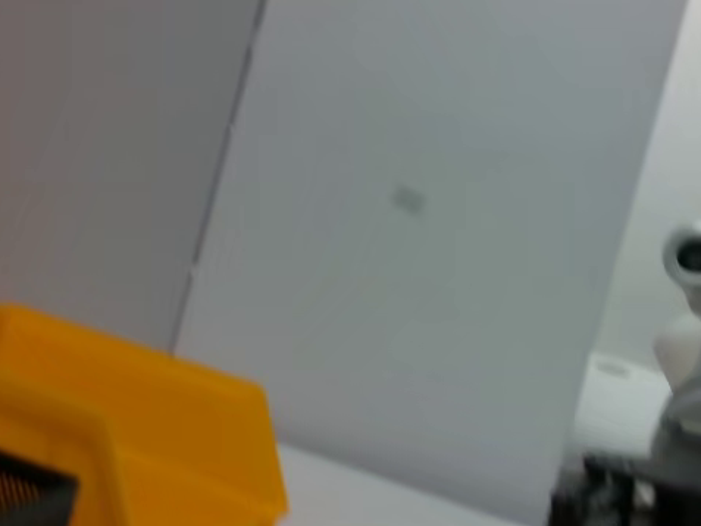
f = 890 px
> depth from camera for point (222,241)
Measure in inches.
Around 35.5 in.
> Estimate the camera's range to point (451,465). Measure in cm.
Around 83.9 cm.
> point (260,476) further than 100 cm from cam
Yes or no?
No.
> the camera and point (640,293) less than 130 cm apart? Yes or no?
No.
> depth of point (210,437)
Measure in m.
Around 0.501 m.
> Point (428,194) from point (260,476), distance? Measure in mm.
Around 421 mm.
